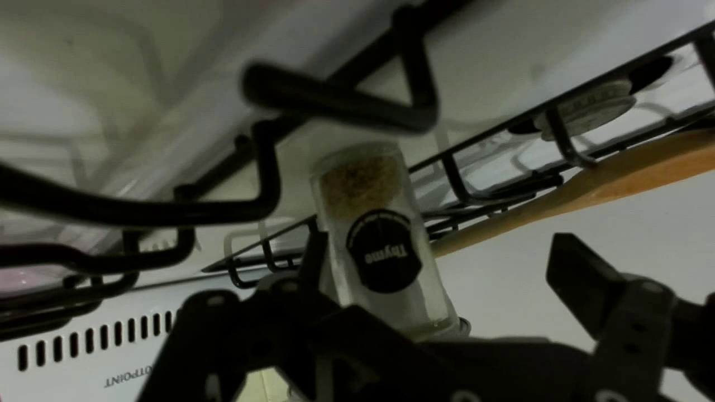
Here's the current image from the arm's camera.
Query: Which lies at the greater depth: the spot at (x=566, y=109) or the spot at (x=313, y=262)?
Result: The spot at (x=566, y=109)
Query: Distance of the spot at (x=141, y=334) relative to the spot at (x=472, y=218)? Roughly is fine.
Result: 312mm
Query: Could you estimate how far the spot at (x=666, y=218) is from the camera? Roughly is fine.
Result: 397mm
